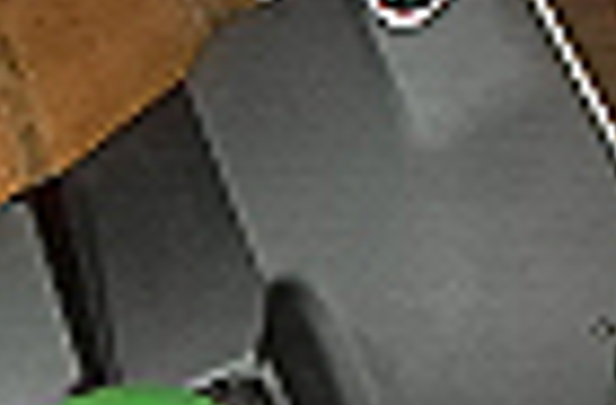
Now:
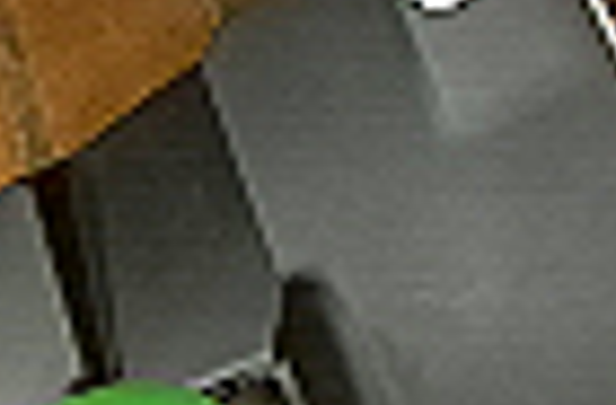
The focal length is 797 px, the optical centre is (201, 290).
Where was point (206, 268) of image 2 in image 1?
[196, 275]
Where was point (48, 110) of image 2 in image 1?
[45, 125]
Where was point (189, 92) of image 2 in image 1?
[173, 108]
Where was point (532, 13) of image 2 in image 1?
[490, 30]
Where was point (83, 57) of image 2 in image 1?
[78, 72]
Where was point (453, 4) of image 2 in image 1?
[417, 22]
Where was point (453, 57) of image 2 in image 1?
[418, 71]
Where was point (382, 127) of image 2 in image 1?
[355, 139]
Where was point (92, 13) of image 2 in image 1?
[85, 30]
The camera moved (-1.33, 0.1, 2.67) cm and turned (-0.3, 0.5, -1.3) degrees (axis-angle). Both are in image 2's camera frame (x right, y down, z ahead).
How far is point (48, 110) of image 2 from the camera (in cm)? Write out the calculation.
In image 1: (45, 125)
Lens distortion: small
Without the rotation = (45, 125) rotated by (0.3, -0.5, 1.3) degrees = (41, 117)
Shift in x = 41 − 48 = -7 px, too small to triangulate
Depth ≈ 96.6 cm
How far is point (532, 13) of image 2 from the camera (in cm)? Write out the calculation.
In image 1: (490, 30)
Lens distortion: small
Without the rotation = (490, 30) rotated by (0.3, -0.5, 1.3) degrees = (488, 33)
Shift in x = 488 − 532 = -44 px
Pixels from centre = 488 − 201 = 287 px
Depth = (focal length × move right − pixels from centre × move ahead) / shift = (797 × (-1.33) − 287 × 2.67) / (-44) = (-1060.01 − 766.29) / (-44) = -1826.3 / (-44) = 41.5 cm
